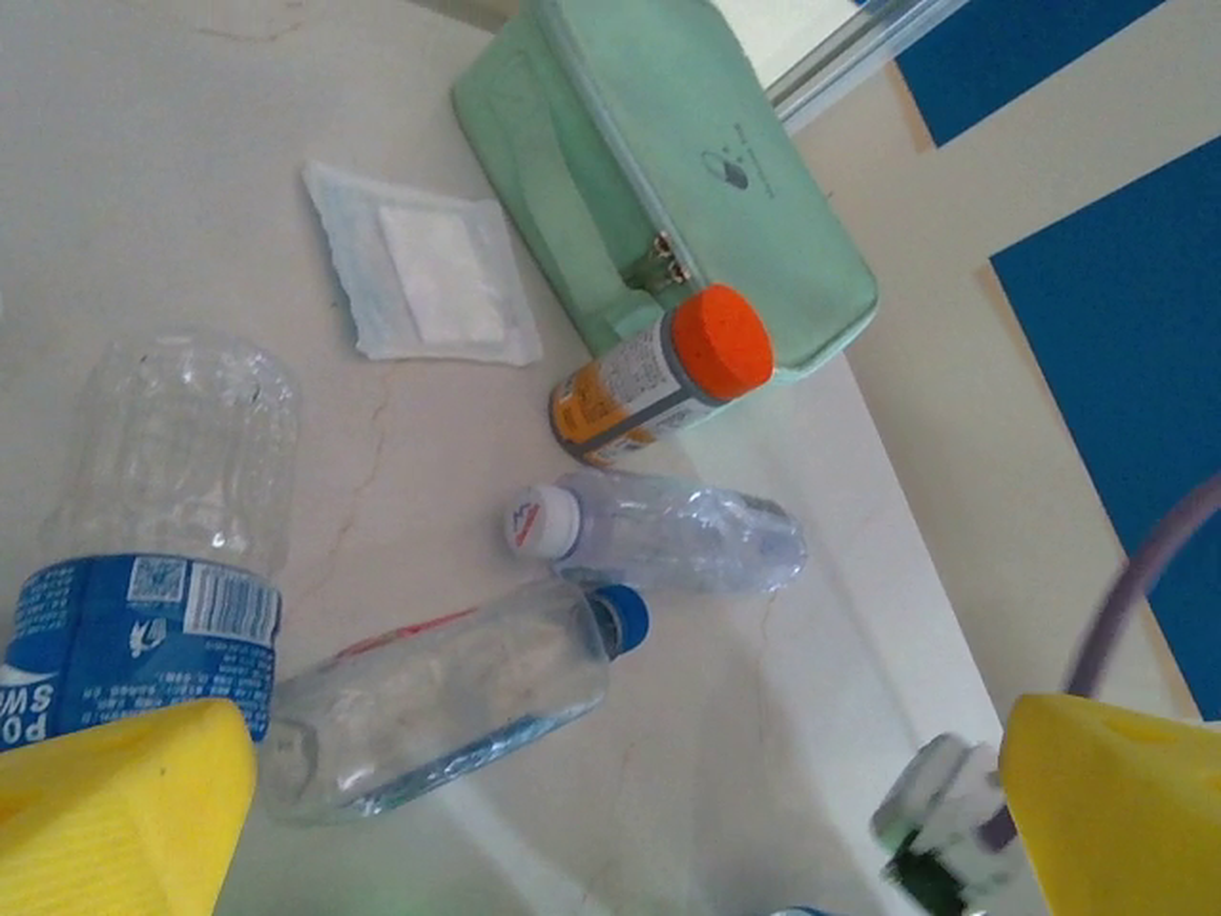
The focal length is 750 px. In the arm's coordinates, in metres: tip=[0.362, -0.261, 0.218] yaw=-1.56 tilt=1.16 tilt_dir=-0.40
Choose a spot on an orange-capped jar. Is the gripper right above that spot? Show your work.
Orange-capped jar: pixel (706, 353)
Spot straight below the gripper: (165, 839)
Gap right in the picture ≈ 0.134 m
Gap up in the picture ≈ 0.190 m
Picture right, in the arm's axes = (cos(yaw), sin(yaw)) = (cos(-1.56), sin(-1.56)) = (0.011, -1.000)
Picture up, in the arm's axes = (-sin(yaw), cos(yaw)) = (1.000, 0.011)
Move = gap right × picture right + gap up × picture up = 0.134 × (0.011, -1.000) + 0.190 × (1.000, 0.011) = (0.191, -0.132) m
Target = tip + move = (0.362, -0.261) + (0.191, -0.132) = (0.553, -0.393) m
Distance to move = √(0.191² + (-0.132)²) = 0.232 m
Lined up (within 0.02 m)? 0.232 ≥ 0.02, so no
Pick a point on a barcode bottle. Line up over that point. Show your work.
Barcode bottle: pixel (155, 605)
Spot straight below the gripper: (165, 839)
Gap right in the picture ≈ -0.033 m
Gap up in the picture ≈ 0.046 m
Picture right, in the arm's axes = (cos(yaw), sin(yaw)) = (cos(-1.56), sin(-1.56)) = (0.011, -1.000)
Picture up, in the arm's axes = (-sin(yaw), cos(yaw)) = (1.000, 0.011)
Move = gap right × picture right + gap up × picture up = -0.033 × (0.011, -1.000) + 0.046 × (1.000, 0.011) = (0.046, 0.034) m
Target = tip + move = (0.362, -0.261) + (0.046, 0.034) = (0.408, -0.227) m
Distance to move = √(0.046² + 0.034²) = 0.057 m
Already lined up (within 0.02 m)? 0.057 ≥ 0.02, so no
